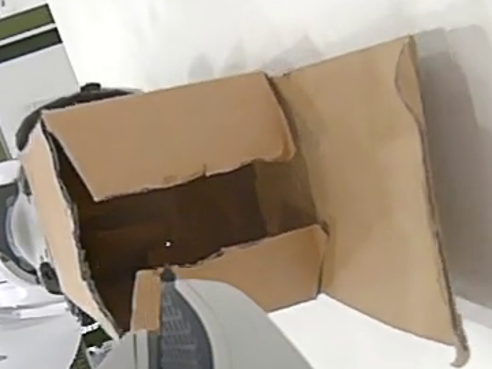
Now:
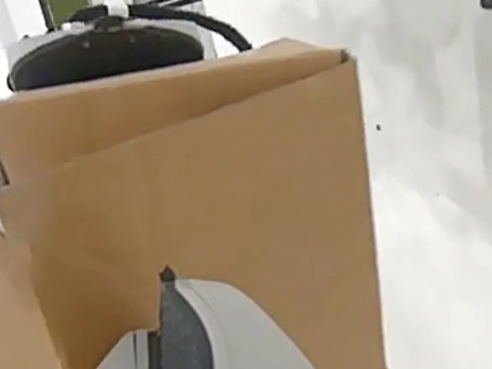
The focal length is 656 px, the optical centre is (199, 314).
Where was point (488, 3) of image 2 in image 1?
hidden
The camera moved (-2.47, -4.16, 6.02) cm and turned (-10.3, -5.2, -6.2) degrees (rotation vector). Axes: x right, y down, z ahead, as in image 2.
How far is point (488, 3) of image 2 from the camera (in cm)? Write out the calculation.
Match in image 1: hidden, so can't triangulate
Estimated depth ≈ 18.1 cm
